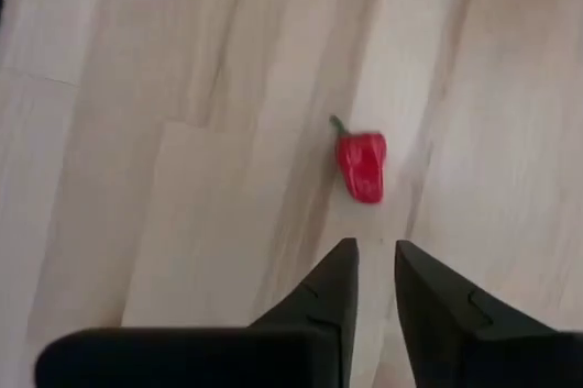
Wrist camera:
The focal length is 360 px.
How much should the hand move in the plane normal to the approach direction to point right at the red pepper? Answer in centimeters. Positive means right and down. -0.2, -1.5
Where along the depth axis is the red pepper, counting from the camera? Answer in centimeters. 17.8
